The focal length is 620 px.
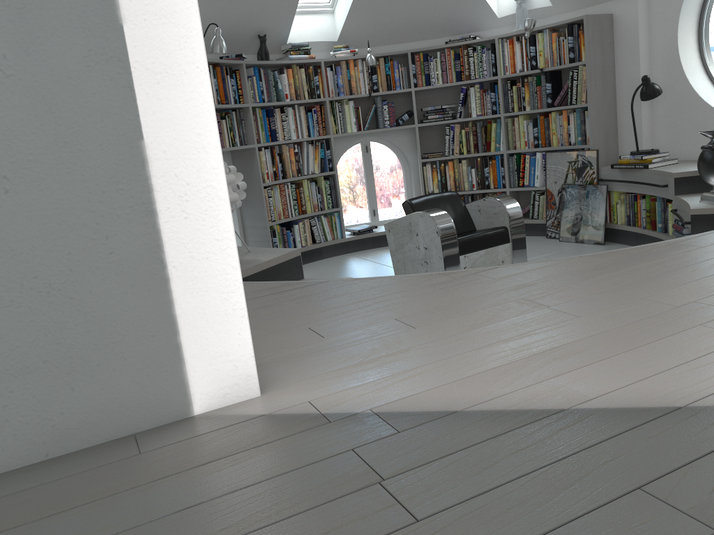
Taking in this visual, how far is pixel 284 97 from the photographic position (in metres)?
6.16

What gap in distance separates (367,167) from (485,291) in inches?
201

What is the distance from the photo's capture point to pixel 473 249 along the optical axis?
455 cm

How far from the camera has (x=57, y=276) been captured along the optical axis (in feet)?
4.15

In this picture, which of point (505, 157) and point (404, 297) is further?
point (505, 157)

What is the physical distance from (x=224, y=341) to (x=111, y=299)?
0.87 ft

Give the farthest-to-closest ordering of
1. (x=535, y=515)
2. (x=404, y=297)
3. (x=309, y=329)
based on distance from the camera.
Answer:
(x=404, y=297), (x=309, y=329), (x=535, y=515)

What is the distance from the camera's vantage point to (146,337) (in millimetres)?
1358

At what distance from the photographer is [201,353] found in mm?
1415

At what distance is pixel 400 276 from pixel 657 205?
3462 millimetres

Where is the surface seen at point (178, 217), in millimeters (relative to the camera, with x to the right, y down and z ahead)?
(-393, -69, 1358)

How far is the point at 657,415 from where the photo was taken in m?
1.17

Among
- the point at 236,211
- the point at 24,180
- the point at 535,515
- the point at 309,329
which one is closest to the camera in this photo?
the point at 535,515

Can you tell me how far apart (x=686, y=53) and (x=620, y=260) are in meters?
3.90

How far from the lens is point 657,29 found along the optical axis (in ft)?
17.8

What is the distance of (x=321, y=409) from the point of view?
137cm

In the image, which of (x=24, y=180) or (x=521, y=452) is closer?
(x=521, y=452)

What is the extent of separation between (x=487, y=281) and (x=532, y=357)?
0.76 metres

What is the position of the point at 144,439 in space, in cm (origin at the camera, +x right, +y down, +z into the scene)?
(-46, 41, 134)

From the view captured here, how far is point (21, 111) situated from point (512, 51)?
18.7 feet

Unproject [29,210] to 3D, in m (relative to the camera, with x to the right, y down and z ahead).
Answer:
(-0.65, -0.08, 1.23)

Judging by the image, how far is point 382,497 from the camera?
102 centimetres

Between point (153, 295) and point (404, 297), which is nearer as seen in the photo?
point (153, 295)
